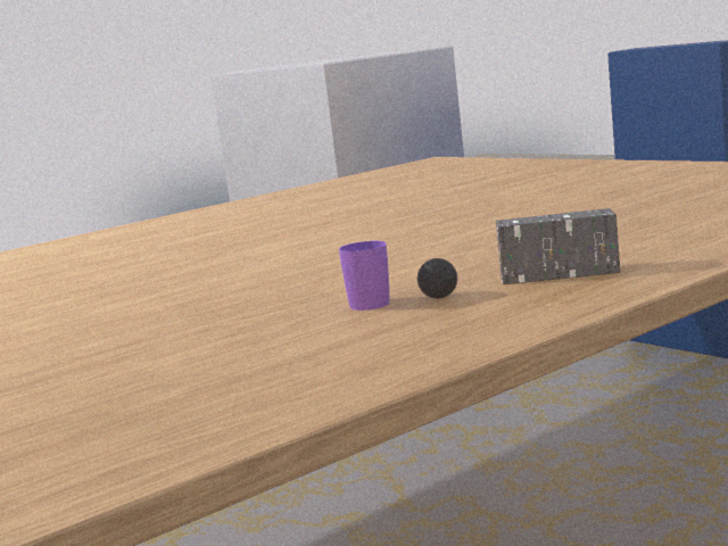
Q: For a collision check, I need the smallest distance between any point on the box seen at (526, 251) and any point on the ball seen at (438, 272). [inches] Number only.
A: 2.1
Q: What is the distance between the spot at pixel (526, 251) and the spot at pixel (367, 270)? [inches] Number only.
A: 6.8
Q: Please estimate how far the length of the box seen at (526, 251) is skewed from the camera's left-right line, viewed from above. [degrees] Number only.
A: 4
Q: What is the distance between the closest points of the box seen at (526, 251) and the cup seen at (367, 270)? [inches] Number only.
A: 4.7
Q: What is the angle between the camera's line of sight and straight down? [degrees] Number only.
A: 78
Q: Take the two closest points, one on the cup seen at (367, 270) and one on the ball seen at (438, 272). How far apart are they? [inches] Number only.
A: 1.2
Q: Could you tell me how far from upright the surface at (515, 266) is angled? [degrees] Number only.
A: 0
